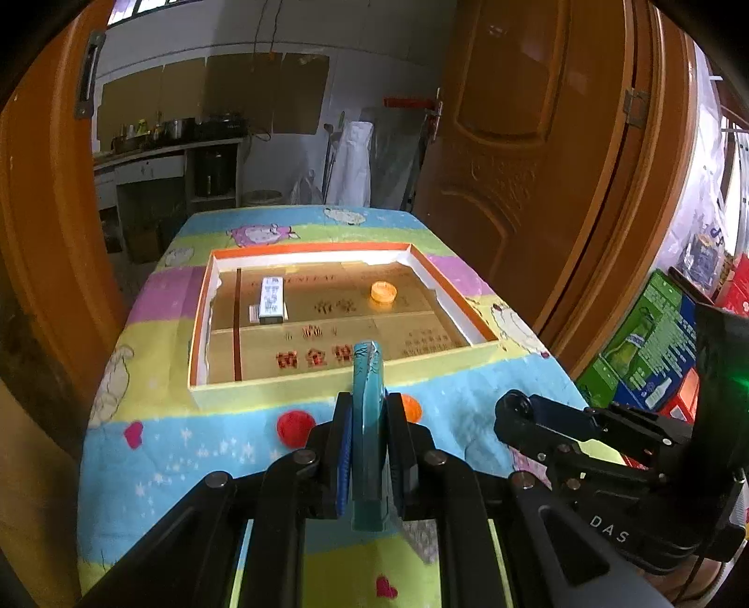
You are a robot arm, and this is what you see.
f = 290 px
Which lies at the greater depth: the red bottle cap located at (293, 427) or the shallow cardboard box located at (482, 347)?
The shallow cardboard box
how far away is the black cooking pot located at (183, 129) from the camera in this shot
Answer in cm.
110.5 cm
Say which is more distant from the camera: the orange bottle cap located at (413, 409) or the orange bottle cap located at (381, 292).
The orange bottle cap located at (381, 292)
